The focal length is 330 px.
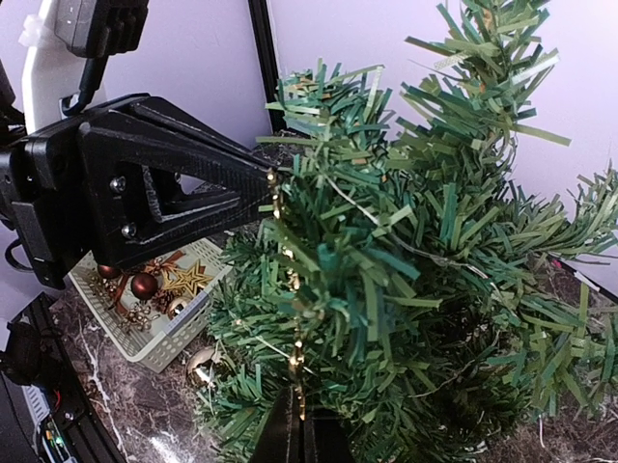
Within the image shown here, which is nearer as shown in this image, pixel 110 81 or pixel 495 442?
pixel 495 442

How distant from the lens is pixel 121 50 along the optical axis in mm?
107

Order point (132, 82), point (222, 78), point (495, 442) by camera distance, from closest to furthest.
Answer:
point (495, 442) → point (132, 82) → point (222, 78)

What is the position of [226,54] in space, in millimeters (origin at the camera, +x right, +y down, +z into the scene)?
(-165, -398, 656)

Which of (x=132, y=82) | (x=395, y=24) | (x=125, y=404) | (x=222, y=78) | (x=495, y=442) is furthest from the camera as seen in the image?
(x=222, y=78)

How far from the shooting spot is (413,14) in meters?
0.439

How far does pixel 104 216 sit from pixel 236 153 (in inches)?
2.36

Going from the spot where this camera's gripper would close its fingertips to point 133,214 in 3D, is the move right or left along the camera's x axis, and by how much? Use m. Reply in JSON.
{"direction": "left", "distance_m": 0.069}

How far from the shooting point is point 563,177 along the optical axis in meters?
0.420

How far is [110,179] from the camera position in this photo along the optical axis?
111 millimetres

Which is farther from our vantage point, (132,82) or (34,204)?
(132,82)

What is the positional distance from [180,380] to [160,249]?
1.266ft

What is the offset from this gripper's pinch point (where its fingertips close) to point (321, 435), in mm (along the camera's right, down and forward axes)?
(4, -6, -28)

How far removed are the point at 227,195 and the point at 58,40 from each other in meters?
0.099

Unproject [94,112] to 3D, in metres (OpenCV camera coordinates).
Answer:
(-0.086, -0.050, 0.113)

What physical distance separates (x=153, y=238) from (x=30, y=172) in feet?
0.192

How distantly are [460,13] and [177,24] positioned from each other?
0.512m

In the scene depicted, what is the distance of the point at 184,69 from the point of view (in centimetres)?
60.1

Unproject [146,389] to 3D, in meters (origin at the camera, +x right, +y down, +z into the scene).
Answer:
(-0.232, 0.236, 0.423)

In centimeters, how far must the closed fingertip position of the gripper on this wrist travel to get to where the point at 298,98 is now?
9.3

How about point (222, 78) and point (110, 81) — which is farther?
point (222, 78)

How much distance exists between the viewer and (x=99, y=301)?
1.600 ft

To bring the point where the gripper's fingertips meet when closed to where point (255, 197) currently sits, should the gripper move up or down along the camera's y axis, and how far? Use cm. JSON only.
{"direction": "up", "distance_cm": 6.5}

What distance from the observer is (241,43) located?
66.9 centimetres

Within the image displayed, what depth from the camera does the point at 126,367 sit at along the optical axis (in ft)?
1.470

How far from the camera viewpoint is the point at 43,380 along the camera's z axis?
38.4 centimetres

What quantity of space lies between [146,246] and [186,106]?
0.617 m
